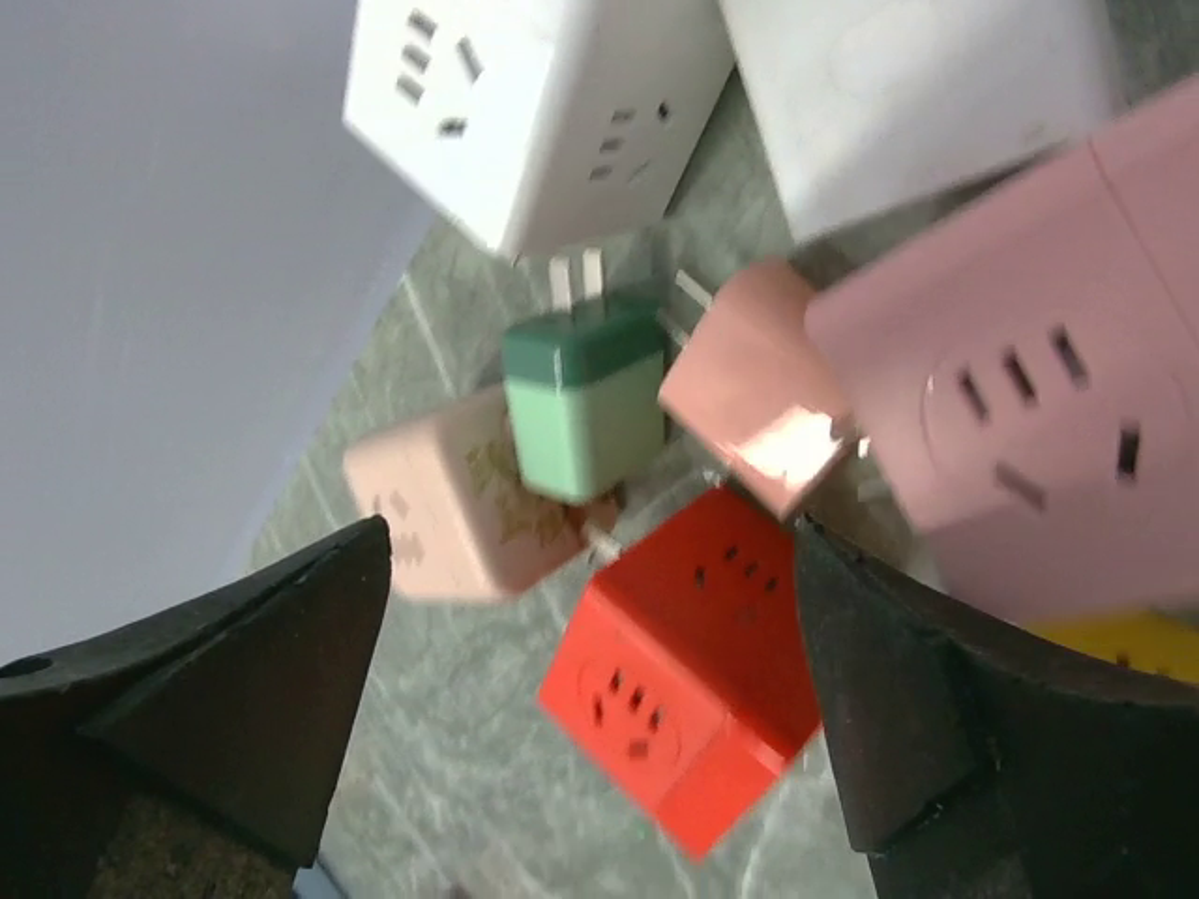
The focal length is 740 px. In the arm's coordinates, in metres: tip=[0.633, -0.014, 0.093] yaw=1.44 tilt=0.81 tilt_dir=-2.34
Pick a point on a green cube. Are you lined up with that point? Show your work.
Green cube: pixel (585, 369)
Spot straight below the gripper: (618, 518)
Offset right in the image ≈ -0.029 m
Offset up in the image ≈ 0.021 m
Image right, in the arm's axes = (cos(yaw), sin(yaw)) = (cos(1.44), sin(1.44)) = (0.130, 0.991)
Image up, in the arm's axes = (-sin(yaw), cos(yaw)) = (-0.991, 0.130)
Move = offset right × image right + offset up × image up = -0.029 × (0.130, 0.991) + 0.021 × (-0.991, 0.130) = (-0.025, -0.026) m
Goal = tip + move = (0.633, -0.014) + (-0.025, -0.026) = (0.608, -0.040) m
Distance to move = √((-0.025)² + (-0.026)²) = 0.036 m
Lined up (within 0.02 m)? 0.036 ≥ 0.02, so no
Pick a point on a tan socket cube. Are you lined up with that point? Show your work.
Tan socket cube: pixel (476, 538)
Spot straight below the gripper: (618, 518)
Offset right in the image ≈ -0.053 m
Offset up in the image ≈ -0.027 m
Image right, in the arm's axes = (cos(yaw), sin(yaw)) = (cos(1.44), sin(1.44)) = (0.130, 0.991)
Image up, in the arm's axes = (-sin(yaw), cos(yaw)) = (-0.991, 0.130)
Move = offset right × image right + offset up × image up = -0.053 × (0.130, 0.991) + (-0.027) × (-0.991, 0.130) = (0.020, -0.056) m
Goal = tip + move = (0.633, -0.014) + (0.020, -0.056) = (0.653, -0.070) m
Distance to move = √(0.020² + (-0.056)²) = 0.059 m
Lined up (within 0.02 m)? 0.059 ≥ 0.02, so no
